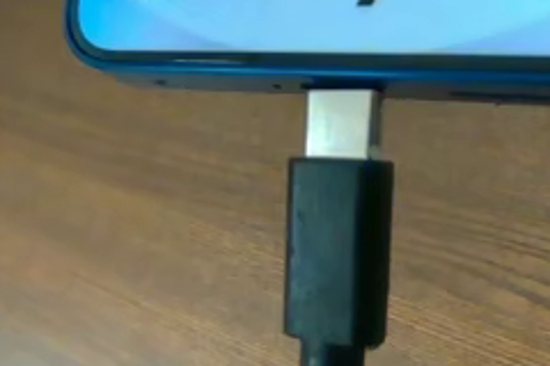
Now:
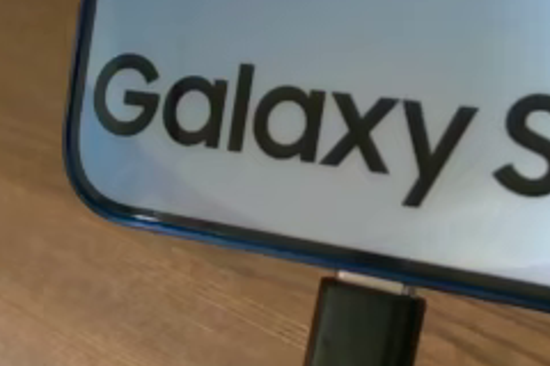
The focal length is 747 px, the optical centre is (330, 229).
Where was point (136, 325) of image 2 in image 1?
[227, 305]
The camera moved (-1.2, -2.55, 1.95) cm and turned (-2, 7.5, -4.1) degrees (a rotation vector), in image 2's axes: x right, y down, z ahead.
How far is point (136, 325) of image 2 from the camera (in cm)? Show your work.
In image 1: (227, 305)
Lens distortion: small
Without the rotation = (227, 305) rotated by (2, -7.5, 4.1) degrees = (121, 269)
Parallax in y = 269 - 325 = -56 px
Pixels from centre = 269 - 229 = 40 px
Depth = (focal length · move down - pixels from centre · move ahead) / parallax = (747 · (-2.55) - 40 · 1.95) / (-56) = (-1904.85 - 78) / (-56) = -1982.85 / (-56) = 35.4 cm
